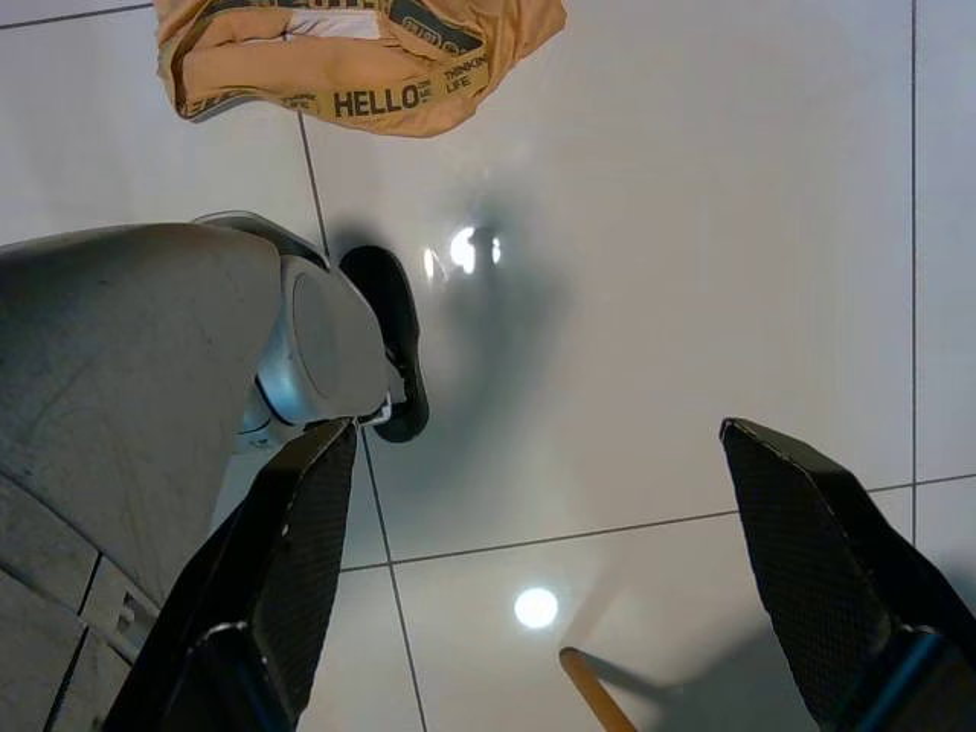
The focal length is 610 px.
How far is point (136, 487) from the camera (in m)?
0.12
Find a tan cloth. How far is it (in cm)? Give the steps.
Position in the image: (360, 61)
Edge pixels: (159, 69), (511, 69)
Size in the image = 511 - 159 = 352 px
Real size ~ 31.4 cm
Depth = focal length * real size / size in the image = 610 * 31.4 / 352 = 54.4 cm
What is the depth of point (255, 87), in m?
0.55
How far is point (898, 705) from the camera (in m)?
0.07
